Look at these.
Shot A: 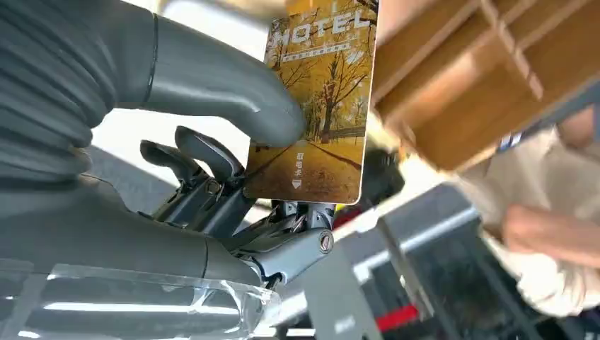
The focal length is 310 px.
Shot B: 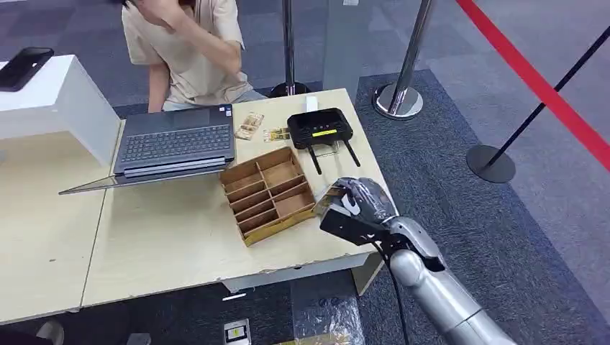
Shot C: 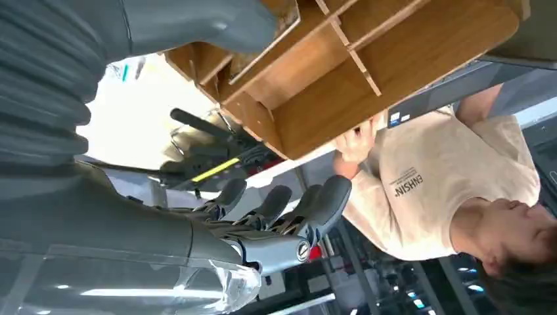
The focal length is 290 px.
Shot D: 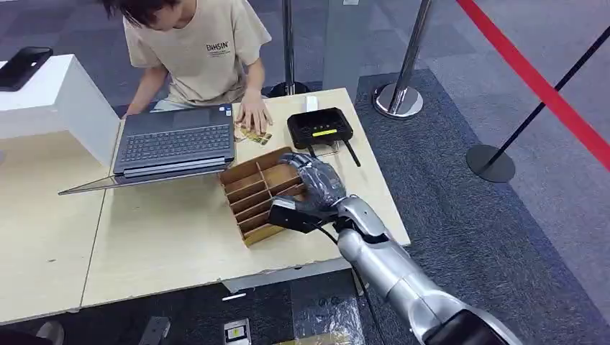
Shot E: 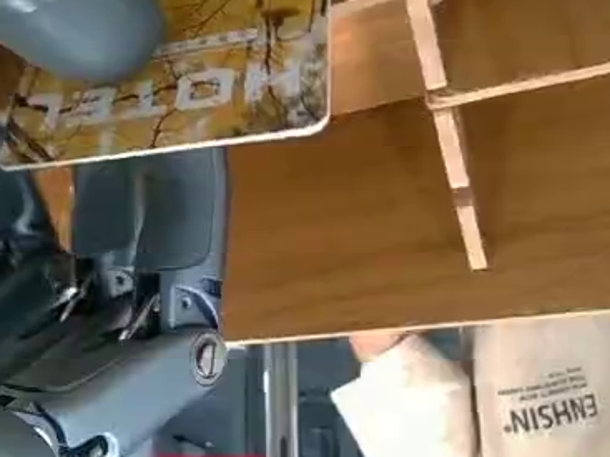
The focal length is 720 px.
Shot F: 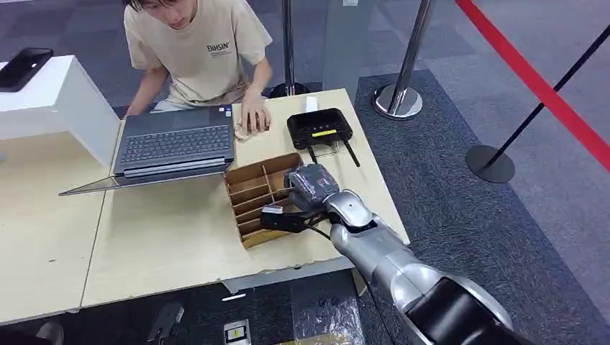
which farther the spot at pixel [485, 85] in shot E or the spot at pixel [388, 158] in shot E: the spot at pixel [388, 158] in shot E
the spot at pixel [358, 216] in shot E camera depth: 197 mm
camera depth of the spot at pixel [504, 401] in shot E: 766 mm
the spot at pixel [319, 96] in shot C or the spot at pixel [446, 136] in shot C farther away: the spot at pixel [446, 136] in shot C
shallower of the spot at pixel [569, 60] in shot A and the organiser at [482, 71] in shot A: the spot at pixel [569, 60] in shot A
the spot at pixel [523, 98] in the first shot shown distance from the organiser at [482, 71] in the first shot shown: 45 mm
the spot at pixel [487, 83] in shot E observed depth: 139 mm
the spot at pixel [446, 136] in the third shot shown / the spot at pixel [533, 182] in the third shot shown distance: 233 mm
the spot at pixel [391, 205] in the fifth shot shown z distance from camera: 195 mm
